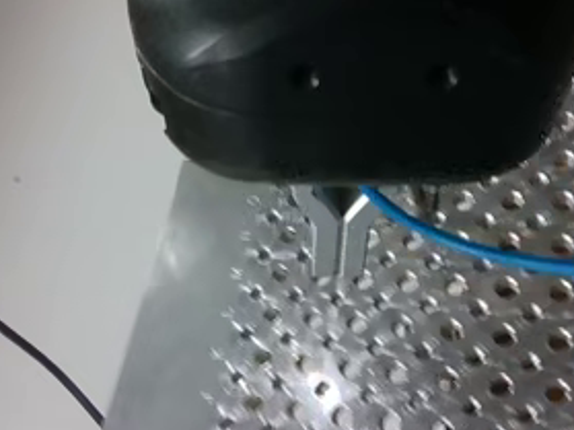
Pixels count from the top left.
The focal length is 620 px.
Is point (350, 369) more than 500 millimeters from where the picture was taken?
no
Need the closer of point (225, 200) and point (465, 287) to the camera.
point (465, 287)
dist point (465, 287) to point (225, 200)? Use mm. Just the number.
129
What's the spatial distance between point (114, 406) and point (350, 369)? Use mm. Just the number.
114
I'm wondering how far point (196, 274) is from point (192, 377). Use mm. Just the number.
51
